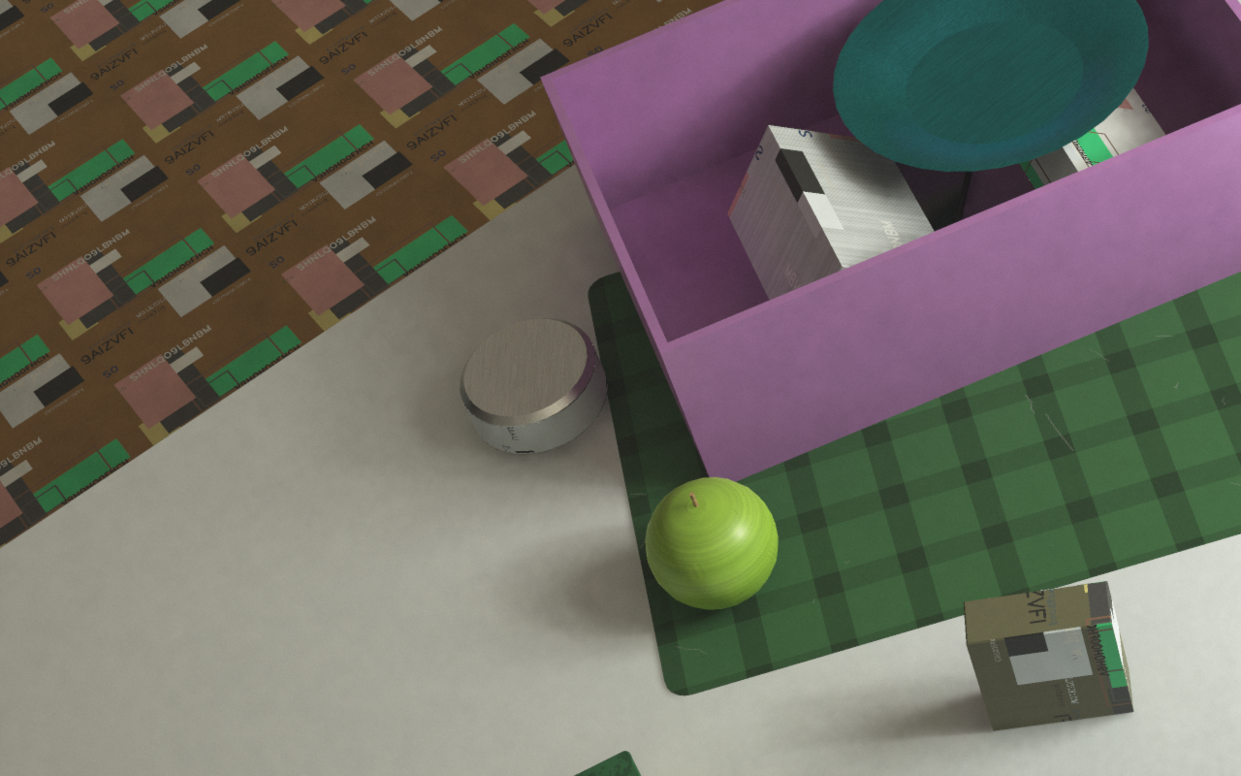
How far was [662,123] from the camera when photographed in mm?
1748

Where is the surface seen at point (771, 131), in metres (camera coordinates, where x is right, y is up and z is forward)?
(0.089, 0.151, 1.640)

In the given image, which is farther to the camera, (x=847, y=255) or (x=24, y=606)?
(x=24, y=606)

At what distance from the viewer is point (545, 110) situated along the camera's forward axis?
9.570 ft

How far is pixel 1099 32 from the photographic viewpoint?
5.373 feet

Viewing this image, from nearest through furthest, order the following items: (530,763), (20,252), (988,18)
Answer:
(530,763), (988,18), (20,252)

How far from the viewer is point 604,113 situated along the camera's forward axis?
1730mm

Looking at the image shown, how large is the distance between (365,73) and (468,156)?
8.28 inches

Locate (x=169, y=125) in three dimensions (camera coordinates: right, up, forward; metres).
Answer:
(-0.498, 0.289, 3.074)

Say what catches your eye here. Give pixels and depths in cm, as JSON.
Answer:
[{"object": "box", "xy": [1048, 656], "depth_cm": 139.8}]

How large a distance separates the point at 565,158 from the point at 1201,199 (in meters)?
1.360

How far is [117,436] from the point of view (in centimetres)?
276.9

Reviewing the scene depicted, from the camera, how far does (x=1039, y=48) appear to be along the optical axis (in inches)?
65.07

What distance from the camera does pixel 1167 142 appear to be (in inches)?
59.94

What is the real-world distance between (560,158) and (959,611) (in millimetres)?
1423

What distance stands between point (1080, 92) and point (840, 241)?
0.570 ft

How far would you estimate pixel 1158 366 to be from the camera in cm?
157.8

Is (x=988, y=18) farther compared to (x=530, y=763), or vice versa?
(x=988, y=18)
